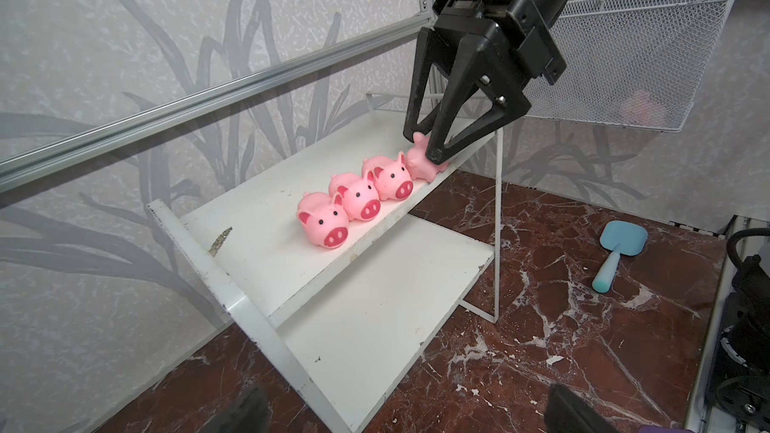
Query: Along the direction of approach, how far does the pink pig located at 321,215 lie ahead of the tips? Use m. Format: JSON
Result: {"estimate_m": 0.117}
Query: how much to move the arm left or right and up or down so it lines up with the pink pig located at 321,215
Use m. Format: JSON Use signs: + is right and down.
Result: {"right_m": -0.055, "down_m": -0.014}
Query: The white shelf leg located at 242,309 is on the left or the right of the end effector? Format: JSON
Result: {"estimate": "left"}
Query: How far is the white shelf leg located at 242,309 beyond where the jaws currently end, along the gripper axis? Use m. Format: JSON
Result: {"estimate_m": 0.059}
